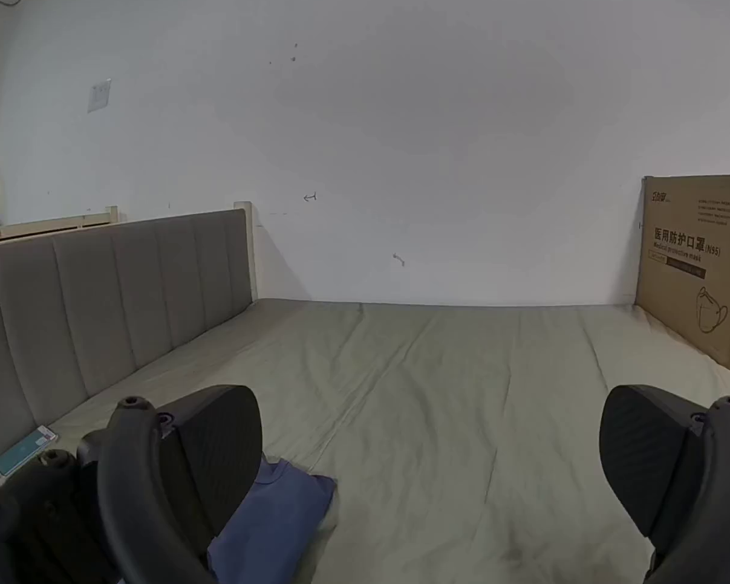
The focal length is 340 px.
Measured from the camera, the point at (537, 46) is 0.881 m away.
The estimated depth of the point at (726, 260) from the camera is 0.535 m.
The point at (446, 526) sits 0.374 m from the camera.
